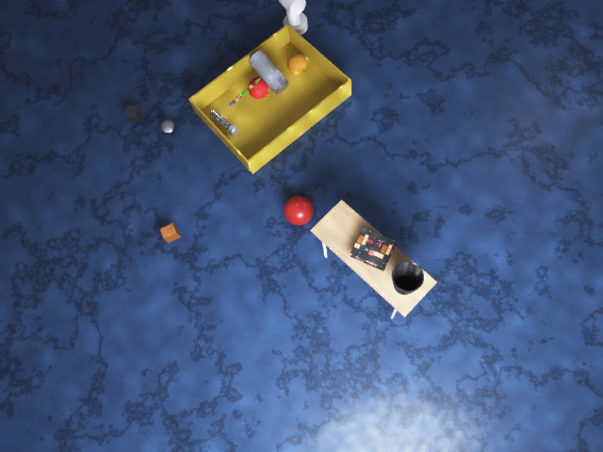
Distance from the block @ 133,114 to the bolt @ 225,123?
0.30 m or so.
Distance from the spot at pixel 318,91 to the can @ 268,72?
0.18 m or so.
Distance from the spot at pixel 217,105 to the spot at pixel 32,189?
0.64 m or so.
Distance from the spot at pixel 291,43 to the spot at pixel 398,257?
0.86 m or so.
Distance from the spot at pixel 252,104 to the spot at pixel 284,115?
0.11 m or so.
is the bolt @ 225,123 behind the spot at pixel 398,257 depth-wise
yes
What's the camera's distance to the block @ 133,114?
It's 1.53 m away.
